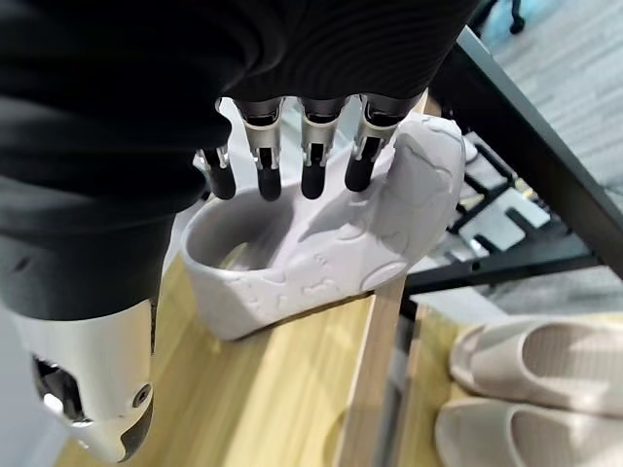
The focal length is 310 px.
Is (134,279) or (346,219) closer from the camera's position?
(134,279)

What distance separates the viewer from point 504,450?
0.871 ft

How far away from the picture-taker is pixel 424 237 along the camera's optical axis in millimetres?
138

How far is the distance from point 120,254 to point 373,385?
4.54 inches

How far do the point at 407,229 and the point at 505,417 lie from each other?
0.251 m

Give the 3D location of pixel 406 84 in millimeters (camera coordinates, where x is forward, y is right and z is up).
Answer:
(81, 29, 43)

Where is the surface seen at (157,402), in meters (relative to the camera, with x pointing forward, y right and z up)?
(0.240, -0.108, -0.119)

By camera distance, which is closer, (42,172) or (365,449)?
(42,172)

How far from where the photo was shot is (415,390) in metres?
0.384

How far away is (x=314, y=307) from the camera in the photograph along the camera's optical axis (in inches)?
6.75

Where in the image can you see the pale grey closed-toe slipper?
(321, 233)

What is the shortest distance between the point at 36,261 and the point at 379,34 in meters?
0.080

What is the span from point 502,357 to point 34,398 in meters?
0.430

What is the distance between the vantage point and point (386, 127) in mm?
110

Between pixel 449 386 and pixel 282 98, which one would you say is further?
pixel 449 386

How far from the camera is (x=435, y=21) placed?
0.204 feet

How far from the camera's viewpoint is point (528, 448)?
0.268 metres

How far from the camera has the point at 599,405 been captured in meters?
0.256
